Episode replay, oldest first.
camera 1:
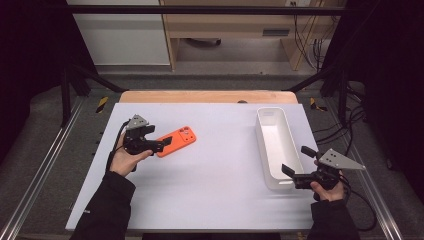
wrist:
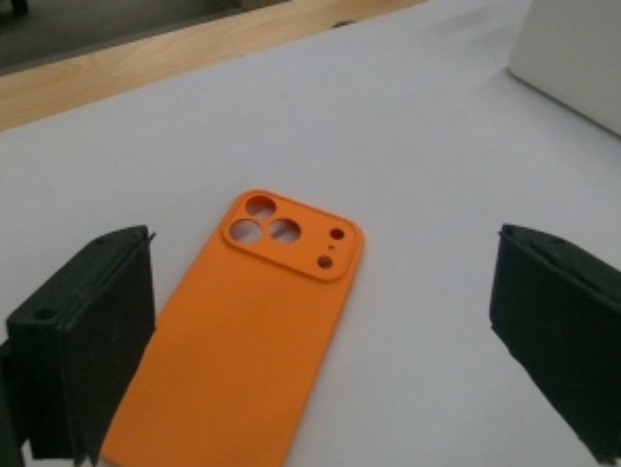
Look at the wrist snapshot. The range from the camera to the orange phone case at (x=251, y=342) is 20 cm.
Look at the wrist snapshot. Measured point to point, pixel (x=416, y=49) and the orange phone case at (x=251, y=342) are 31 cm apart.
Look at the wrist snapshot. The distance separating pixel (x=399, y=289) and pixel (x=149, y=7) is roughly 172 cm.
